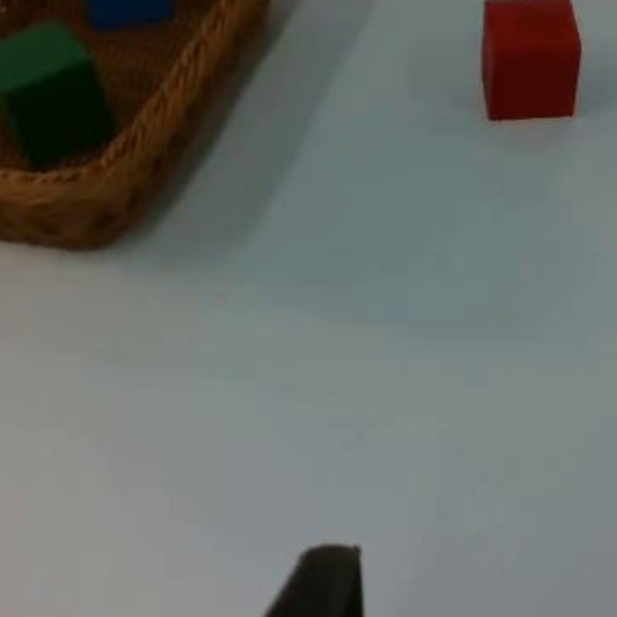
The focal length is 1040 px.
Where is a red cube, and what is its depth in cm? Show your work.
Position in the image: (530, 57)
Endpoints: (482, 58), (580, 58)
Span in the image = 580 − 482 = 98 px
Physical span ≈ 5.4 cm
Distance from the camera = focal length × physical span ÷ span in the image = 1040 × 5.4 ÷ 98 = 57.3 cm
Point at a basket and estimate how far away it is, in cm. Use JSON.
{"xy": [35, 207], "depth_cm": 49.0}
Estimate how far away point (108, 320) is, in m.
0.514
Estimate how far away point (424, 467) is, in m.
0.454
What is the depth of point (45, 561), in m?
0.431
